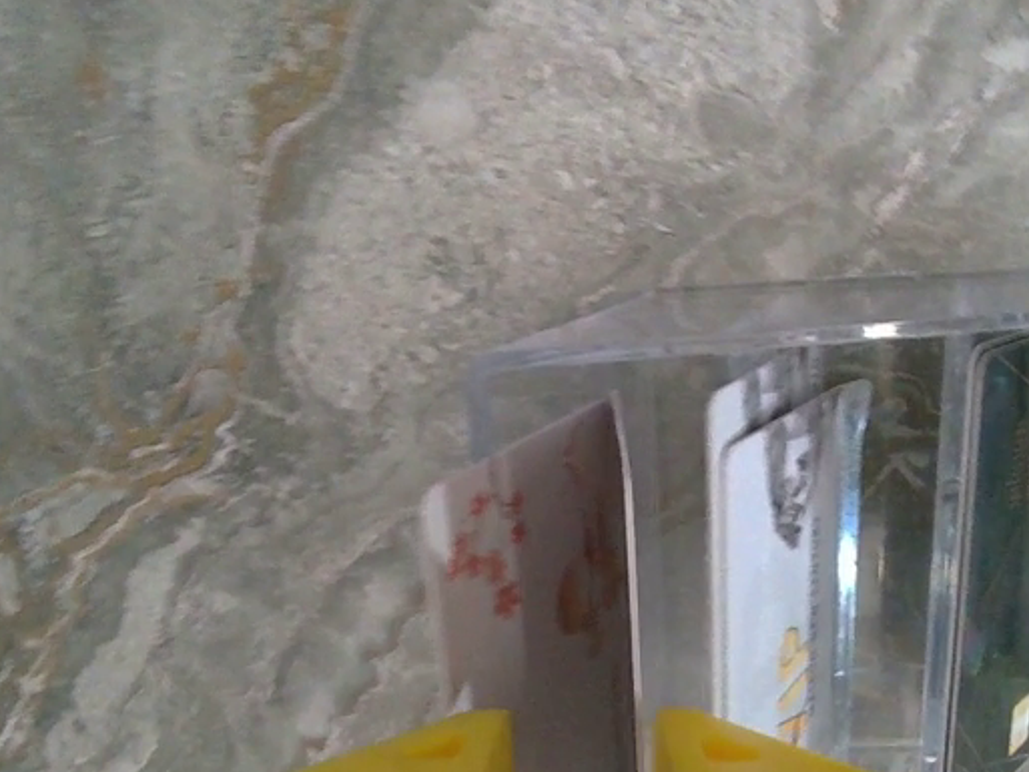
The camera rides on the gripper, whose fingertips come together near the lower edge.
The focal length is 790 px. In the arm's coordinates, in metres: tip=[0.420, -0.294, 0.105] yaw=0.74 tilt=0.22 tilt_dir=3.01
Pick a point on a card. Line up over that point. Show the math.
Card: at (530, 578)
Where the gripper would land: (602, 656)
Offset right in the image ≈ -0.009 m
Offset up in the image ≈ 0.016 m
Image right, in the arm's axes = (cos(yaw), sin(yaw)) = (cos(0.74), sin(0.74)) = (0.738, 0.674)
Image up, in the arm's axes = (-sin(yaw), cos(yaw)) = (-0.674, 0.738)
Move = offset right * image right + offset up * image up = -0.009 * (0.738, 0.674) + 0.016 * (-0.674, 0.738) = (-0.017, 0.006) m
Target = tip + move = (0.420, -0.294) + (-0.017, 0.006) = (0.403, -0.288) m
Distance to move = sqrt((-0.017)^2 + 0.006^2) = 0.018 m
Lined up before moving (within 0.02 m)? 0.018 < 0.02, so yes
